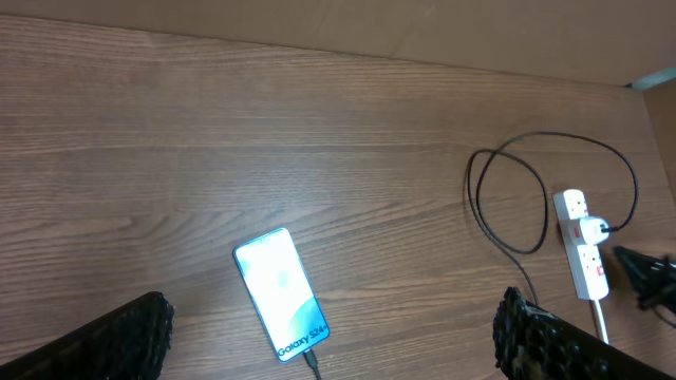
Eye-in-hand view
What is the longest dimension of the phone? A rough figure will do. Roughly 6 in.
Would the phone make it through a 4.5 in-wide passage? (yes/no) Yes
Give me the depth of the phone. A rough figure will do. The phone sits about 18 in away.
